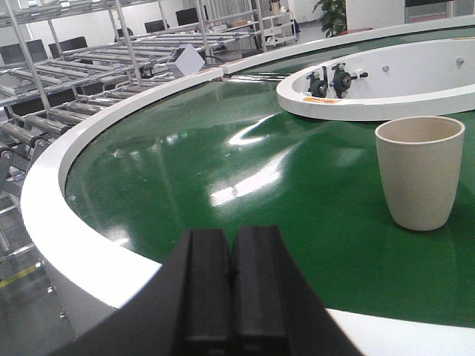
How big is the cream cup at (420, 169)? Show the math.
Physical size ≈ 11.8 cm
Opposite edges: (420, 116), (420, 231)
Size in the image = 231 - 116 = 115 px
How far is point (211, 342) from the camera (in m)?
0.075
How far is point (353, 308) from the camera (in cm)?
30.2
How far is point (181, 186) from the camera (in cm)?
58.4
